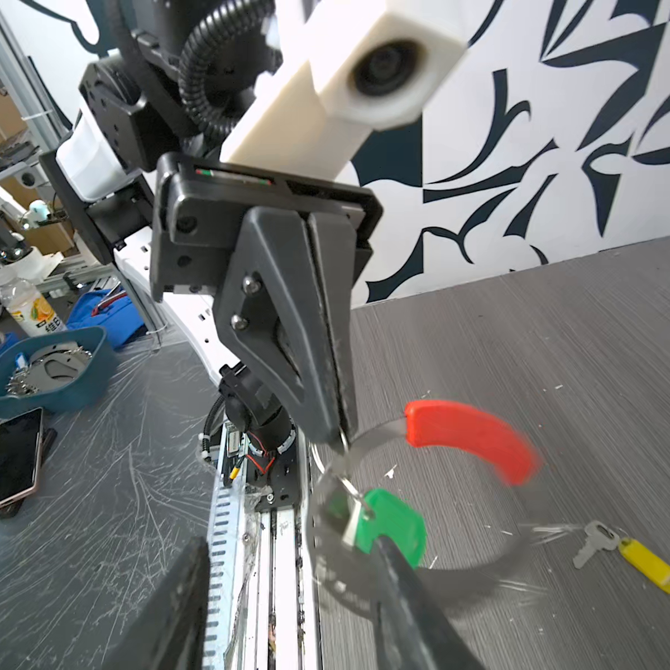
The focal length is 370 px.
### If this photo were flipped left-to-right, on which side would the yellow key tag at 652,565 appear, left or right?
[A] right
[B] left
[B]

### If I push the yellow key tag at 652,565 from its left side, will it move away from the centre or toward the centre of the photo?
[A] toward the centre
[B] away from the centre
[B]

